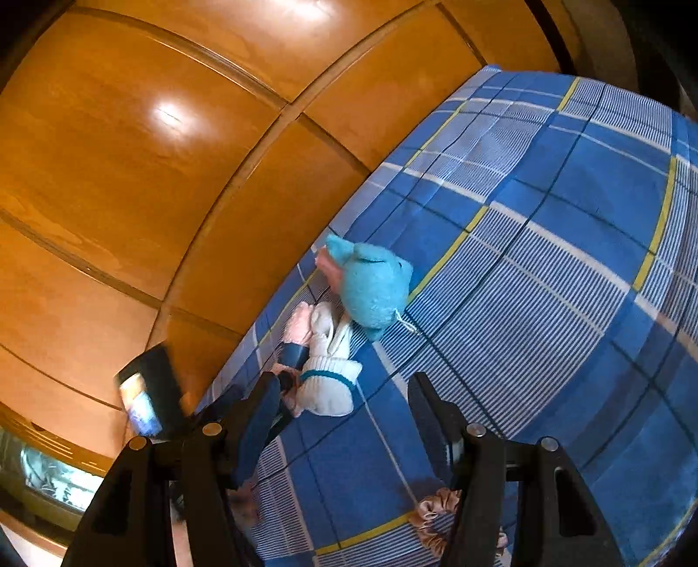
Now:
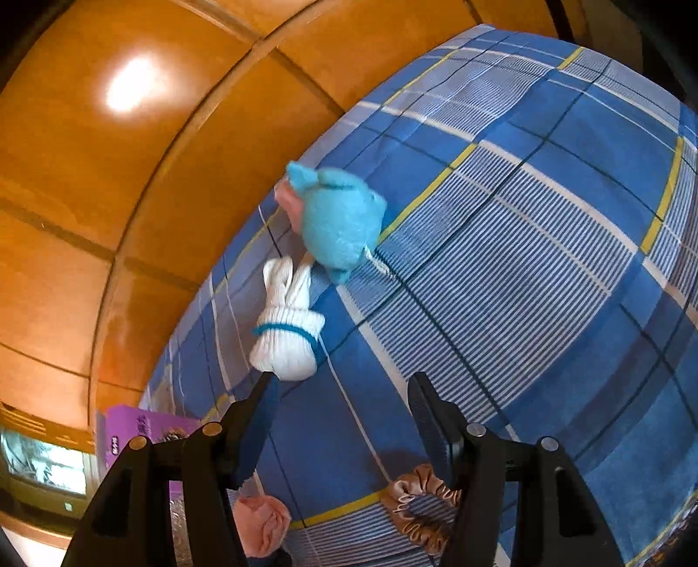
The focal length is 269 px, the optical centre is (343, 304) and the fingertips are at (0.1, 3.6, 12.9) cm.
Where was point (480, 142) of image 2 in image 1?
[491, 204]
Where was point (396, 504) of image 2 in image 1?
[421, 522]
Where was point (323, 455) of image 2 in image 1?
[360, 484]
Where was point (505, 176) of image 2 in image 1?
[513, 236]
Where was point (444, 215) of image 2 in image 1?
[461, 277]
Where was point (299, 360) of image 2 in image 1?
[338, 401]
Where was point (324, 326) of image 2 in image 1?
[361, 372]
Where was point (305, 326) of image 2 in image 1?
[344, 373]
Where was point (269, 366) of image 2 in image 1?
[313, 407]
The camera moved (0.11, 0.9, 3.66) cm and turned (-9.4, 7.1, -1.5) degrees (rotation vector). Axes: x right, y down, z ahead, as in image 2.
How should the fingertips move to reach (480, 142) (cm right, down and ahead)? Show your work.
Match in image 1: (491, 204)
Lens distortion: too large to triangulate
Estimated depth ≈ 17.0 cm
Right of the camera ≈ 11.3 cm
Down from the camera ≈ -13.3 cm
From the fingertips = (right, down, depth) - fingertips = (11.3, -13.3, 17.0) - (0.1, 3.6, 12.9) = (11.2, -16.9, 4.1) cm
Is that point where the fingertips would close? no
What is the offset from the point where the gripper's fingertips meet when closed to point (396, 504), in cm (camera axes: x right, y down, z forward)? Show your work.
Match in image 1: (421, 522)
Lens distortion: too large to triangulate
Estimated depth ≈ 12.0 cm
Right of the camera ≈ 3.1 cm
Down from the camera ≈ 11.5 cm
From the fingertips = (right, down, depth) - fingertips = (3.1, 11.5, 12.0) - (0.1, 3.6, 12.9) = (3.0, 7.9, -0.9) cm
Is that point where the fingertips would close? no
